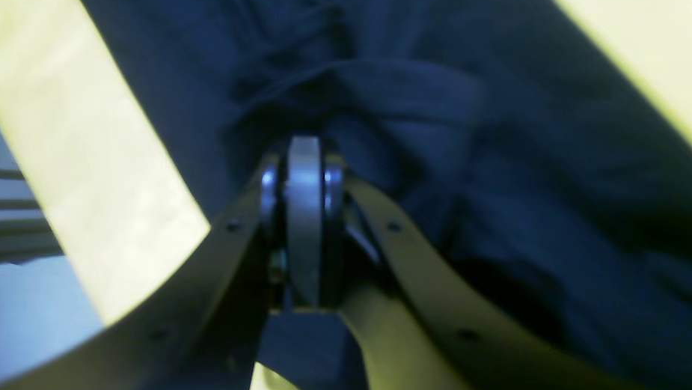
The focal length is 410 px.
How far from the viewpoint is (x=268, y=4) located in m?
0.225

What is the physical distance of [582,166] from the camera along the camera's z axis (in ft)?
0.642

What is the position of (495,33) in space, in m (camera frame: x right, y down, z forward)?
(0.072, -0.079, 0.205)

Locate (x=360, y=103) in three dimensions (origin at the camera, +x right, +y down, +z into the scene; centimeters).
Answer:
(0.6, -4.3, 19.3)

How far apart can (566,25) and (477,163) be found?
0.244ft

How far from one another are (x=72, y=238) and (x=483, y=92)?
0.263m

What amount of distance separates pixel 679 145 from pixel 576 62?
5.5cm

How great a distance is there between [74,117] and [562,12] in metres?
0.287

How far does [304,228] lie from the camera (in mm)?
95

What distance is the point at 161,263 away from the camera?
0.778 ft

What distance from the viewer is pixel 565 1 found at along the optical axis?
19.7 centimetres

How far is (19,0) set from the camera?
262 mm

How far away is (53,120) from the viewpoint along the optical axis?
257mm

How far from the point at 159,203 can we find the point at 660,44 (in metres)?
0.265

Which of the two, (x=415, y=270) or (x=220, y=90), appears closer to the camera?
(x=415, y=270)

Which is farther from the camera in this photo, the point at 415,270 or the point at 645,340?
the point at 645,340

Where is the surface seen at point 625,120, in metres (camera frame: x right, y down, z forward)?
(0.124, -0.033, 0.193)

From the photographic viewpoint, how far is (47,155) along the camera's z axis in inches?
10.17

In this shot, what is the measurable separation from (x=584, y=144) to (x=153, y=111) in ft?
0.755

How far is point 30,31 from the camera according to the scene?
0.856 feet

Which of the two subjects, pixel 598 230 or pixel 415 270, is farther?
pixel 598 230
